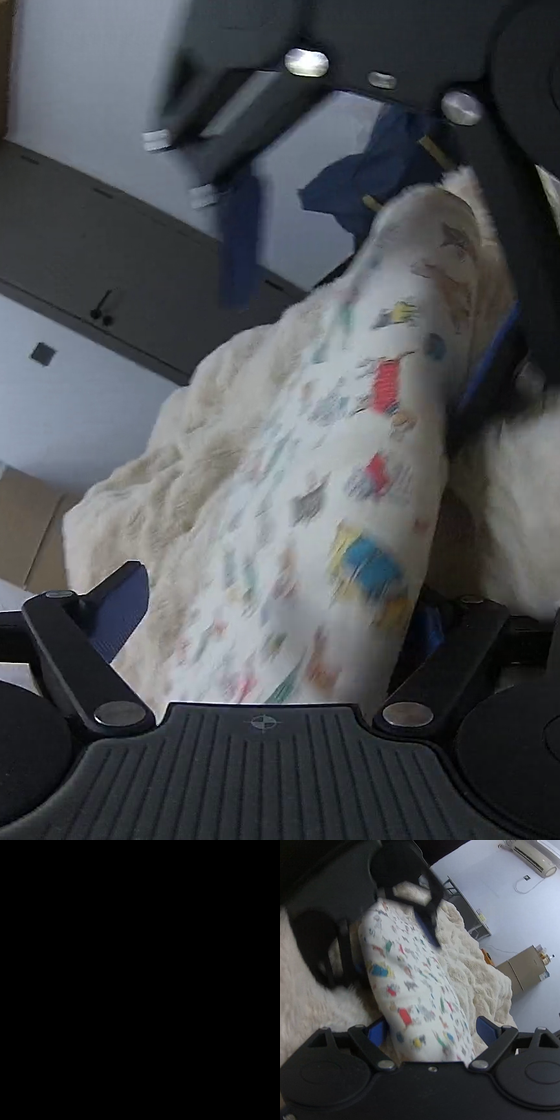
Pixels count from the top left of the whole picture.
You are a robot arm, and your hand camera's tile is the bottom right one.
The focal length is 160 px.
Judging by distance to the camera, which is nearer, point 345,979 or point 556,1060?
point 556,1060

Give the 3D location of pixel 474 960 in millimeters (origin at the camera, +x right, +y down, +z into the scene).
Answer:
(231, -85, 651)

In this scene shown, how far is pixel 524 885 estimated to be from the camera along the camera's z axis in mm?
1732

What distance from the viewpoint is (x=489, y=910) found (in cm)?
206.5

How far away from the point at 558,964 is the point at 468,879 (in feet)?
6.549

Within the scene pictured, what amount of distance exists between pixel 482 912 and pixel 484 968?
191.0cm

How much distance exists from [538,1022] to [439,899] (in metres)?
2.131

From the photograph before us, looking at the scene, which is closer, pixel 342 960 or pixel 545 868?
pixel 342 960

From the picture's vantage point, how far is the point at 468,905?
71.58 inches

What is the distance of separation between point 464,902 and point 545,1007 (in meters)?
1.851

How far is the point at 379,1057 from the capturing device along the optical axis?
6.3cm

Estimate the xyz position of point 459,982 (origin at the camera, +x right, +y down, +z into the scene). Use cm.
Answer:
(12.3, 0.9, 48.7)

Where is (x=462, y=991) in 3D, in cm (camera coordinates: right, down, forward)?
(12.1, 3.3, 44.7)

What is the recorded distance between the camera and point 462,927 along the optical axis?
136.5 centimetres

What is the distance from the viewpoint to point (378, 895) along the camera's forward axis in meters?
0.115

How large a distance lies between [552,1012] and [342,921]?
222.2cm

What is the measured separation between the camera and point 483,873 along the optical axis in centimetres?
212.6

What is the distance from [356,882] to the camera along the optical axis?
0.098 meters

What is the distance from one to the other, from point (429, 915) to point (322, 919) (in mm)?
102

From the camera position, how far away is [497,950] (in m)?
1.983

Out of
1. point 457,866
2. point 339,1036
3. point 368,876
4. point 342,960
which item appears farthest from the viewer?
point 457,866

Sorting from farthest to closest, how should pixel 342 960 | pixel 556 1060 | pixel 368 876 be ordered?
pixel 342 960
pixel 368 876
pixel 556 1060
